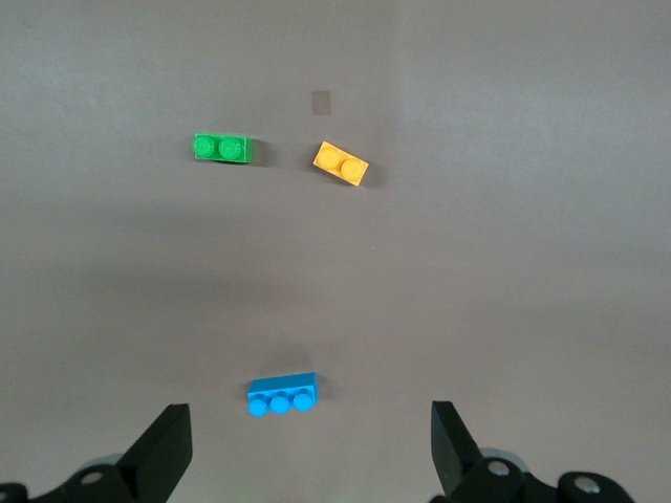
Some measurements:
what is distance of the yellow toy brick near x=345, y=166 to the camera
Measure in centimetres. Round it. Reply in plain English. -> The distance from the camera to the yellow toy brick near x=345, y=166 is 49 centimetres.
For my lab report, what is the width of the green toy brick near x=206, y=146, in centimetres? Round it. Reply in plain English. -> Side to side, the width of the green toy brick near x=206, y=146 is about 3 centimetres.
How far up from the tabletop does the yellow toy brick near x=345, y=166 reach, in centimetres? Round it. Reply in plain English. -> The yellow toy brick near x=345, y=166 rises 5 centimetres from the tabletop.
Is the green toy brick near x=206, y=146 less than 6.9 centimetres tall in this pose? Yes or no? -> yes
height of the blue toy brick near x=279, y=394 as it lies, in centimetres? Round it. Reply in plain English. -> The blue toy brick near x=279, y=394 stands 5 centimetres high.
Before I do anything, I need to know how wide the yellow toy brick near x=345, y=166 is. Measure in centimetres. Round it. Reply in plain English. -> The real-world width of the yellow toy brick near x=345, y=166 is close to 3 centimetres.
